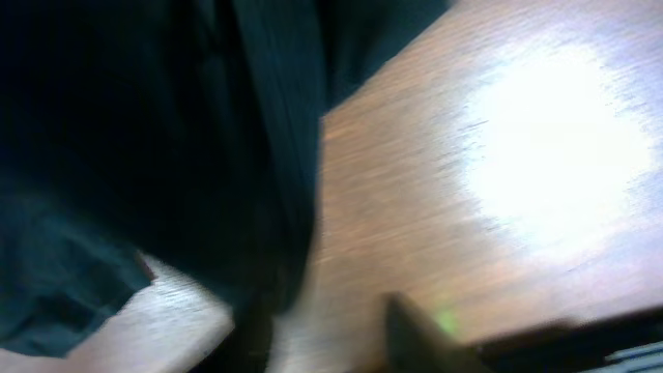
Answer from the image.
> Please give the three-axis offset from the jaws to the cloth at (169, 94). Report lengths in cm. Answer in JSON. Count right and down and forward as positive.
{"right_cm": -7.0, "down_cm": -4.6, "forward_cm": 7.8}
